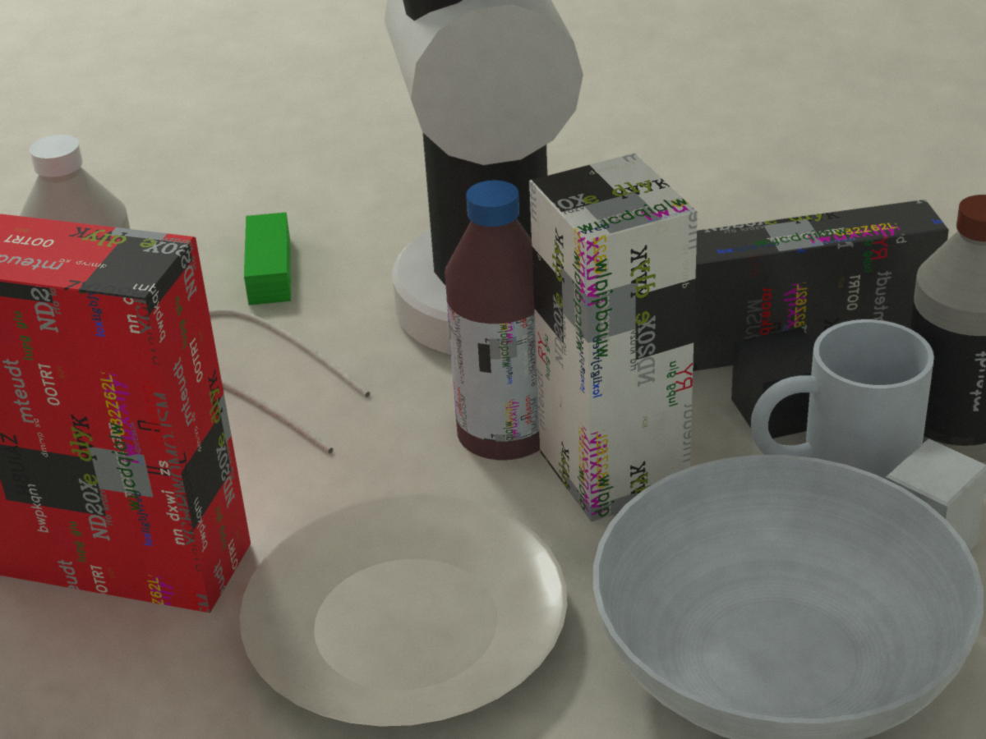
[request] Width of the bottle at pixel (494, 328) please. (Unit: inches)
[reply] Approximately 2.0 inches
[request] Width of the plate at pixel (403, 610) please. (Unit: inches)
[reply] Approximately 7.0 inches
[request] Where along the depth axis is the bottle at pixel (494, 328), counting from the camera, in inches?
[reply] Approximately 38.2 inches
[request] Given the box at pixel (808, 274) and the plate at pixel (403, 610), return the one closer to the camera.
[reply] The plate
